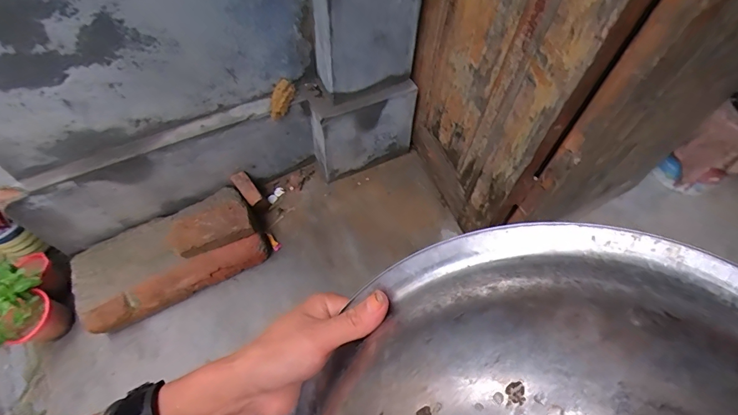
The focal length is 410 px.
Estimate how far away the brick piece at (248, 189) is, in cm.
139.2
